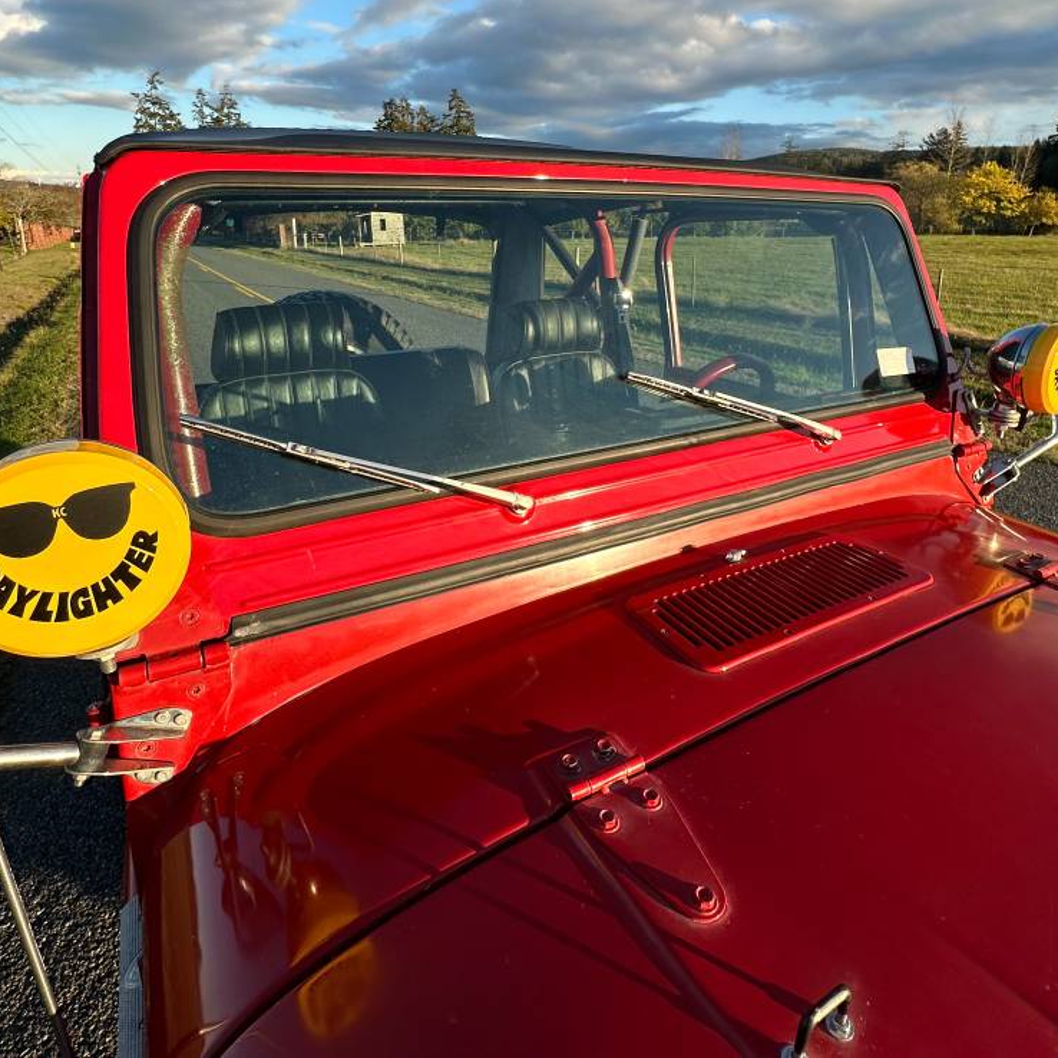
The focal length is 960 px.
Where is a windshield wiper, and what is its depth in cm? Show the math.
Position in the image: (364, 468)
Edge pixels: (179, 420), (531, 506)
Span in pixels = sqrt((531 - 179)^2 + (506 - 420)^2) = 362 px
Real span: about 34.1 cm
Distance from the camera = focal length * real span / span in pixels = 960 * 34.1 / 362 = 90.4 cm
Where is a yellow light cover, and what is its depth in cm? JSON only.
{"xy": [62, 551], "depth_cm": 69.5}
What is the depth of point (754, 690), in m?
0.83
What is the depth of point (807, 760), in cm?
75.2
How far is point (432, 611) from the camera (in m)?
0.95
